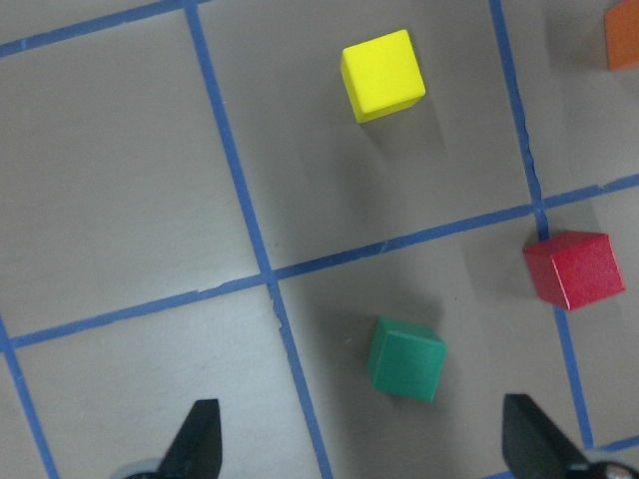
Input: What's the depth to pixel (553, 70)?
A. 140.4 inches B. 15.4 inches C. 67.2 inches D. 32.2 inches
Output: B. 15.4 inches
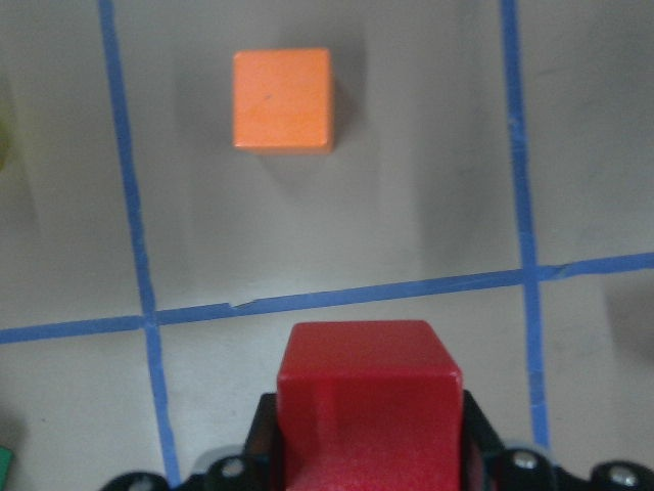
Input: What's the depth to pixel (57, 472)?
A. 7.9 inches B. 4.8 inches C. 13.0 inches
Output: C. 13.0 inches
